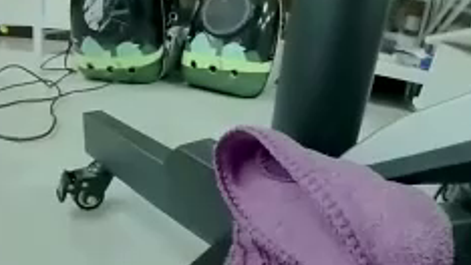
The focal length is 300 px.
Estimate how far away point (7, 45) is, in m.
1.437
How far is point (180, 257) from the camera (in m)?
0.305
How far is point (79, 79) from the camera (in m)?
0.905
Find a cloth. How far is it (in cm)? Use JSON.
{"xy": [337, 223], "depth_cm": 8.4}
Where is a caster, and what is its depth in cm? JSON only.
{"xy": [89, 187], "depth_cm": 32.5}
